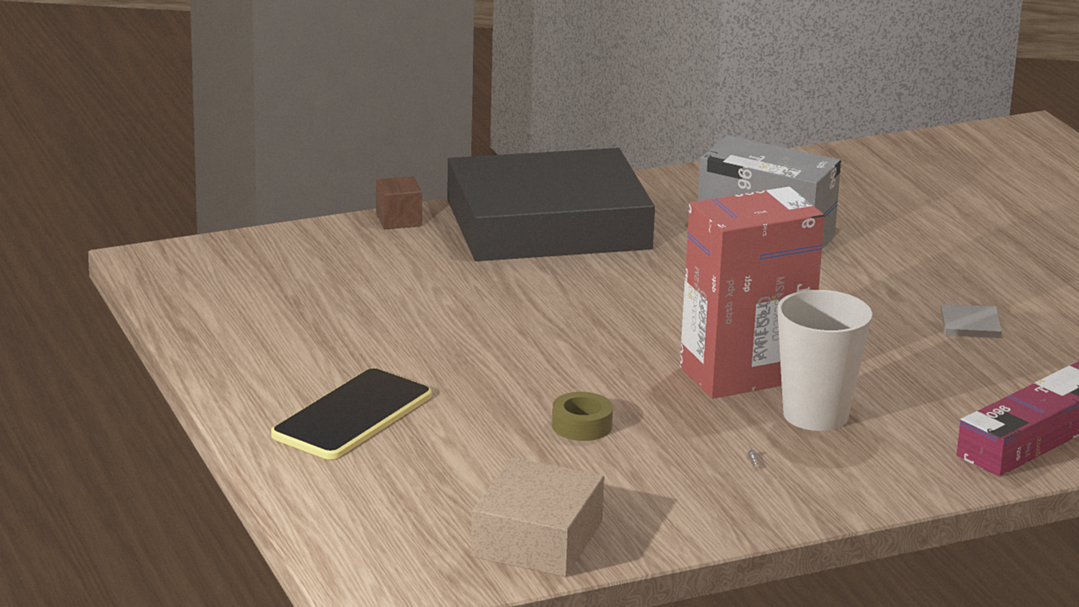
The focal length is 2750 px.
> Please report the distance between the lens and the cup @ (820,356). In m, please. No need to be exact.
2.3m
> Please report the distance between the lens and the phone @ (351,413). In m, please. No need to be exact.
2.3m
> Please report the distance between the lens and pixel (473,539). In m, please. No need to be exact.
2.1m
